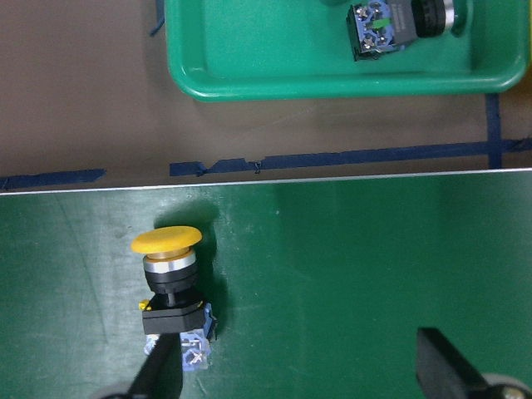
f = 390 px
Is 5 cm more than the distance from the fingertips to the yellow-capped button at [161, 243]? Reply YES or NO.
NO
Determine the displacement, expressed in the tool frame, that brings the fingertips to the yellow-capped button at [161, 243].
left: 7.1 cm / up: 2.7 cm / forward: 5.7 cm
